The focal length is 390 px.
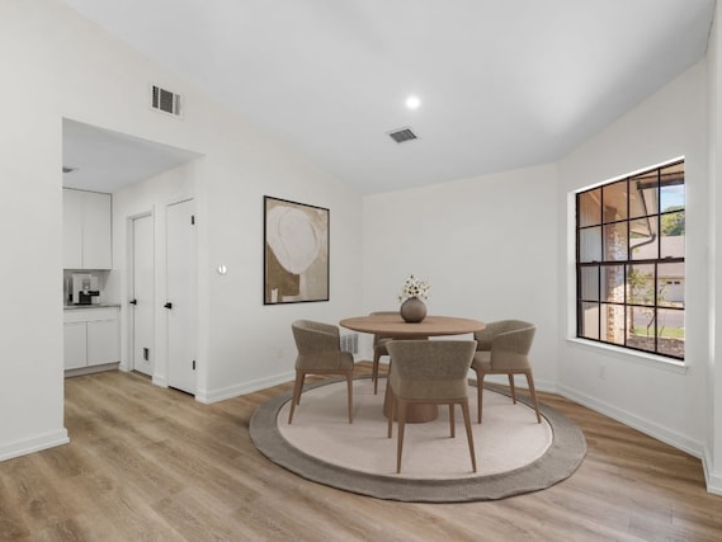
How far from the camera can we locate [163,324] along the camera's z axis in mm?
4472

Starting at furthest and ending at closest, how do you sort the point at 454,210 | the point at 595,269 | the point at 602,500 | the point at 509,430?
1. the point at 454,210
2. the point at 595,269
3. the point at 509,430
4. the point at 602,500

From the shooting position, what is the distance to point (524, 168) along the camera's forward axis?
167 inches

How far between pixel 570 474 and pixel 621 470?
1.18ft

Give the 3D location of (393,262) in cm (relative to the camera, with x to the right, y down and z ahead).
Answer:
(46, -12, 539)

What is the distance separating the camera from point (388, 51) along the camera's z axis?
2.94 m

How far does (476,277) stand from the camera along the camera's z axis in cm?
461

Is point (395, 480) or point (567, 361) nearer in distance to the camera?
point (395, 480)

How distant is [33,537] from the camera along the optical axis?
1.89 metres

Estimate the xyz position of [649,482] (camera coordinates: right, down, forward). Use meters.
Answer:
(1.70, 1.25, 2.25)

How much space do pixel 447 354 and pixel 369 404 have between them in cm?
154

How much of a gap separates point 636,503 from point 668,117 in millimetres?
2645

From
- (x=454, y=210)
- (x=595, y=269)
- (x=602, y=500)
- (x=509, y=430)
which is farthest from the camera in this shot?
(x=454, y=210)

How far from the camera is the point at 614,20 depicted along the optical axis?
2.33 m

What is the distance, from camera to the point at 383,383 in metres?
4.38

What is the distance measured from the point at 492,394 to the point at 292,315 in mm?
2382

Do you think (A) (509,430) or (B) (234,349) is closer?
(A) (509,430)

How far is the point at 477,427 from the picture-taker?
10.1 ft

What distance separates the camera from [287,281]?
15.1ft

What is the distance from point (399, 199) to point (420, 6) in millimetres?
2917

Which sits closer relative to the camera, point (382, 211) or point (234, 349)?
point (234, 349)

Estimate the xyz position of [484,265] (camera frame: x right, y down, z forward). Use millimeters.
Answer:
(1451, -59, 4546)

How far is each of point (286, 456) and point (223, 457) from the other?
0.43 m
